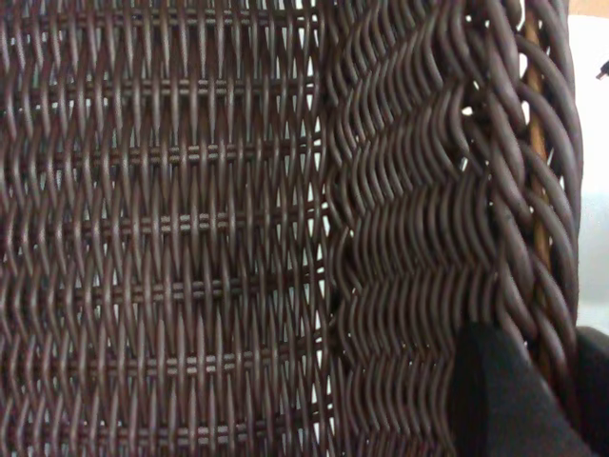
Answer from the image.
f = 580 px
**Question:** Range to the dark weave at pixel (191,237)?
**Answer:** 23.2 centimetres

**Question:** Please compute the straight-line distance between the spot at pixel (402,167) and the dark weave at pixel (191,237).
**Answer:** 10.0 centimetres

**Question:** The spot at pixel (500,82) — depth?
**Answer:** 12.5 centimetres

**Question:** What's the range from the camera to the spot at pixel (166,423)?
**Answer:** 22.8 centimetres

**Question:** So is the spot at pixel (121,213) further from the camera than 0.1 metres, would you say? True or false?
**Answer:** True

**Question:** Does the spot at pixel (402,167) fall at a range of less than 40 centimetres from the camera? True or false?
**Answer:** True

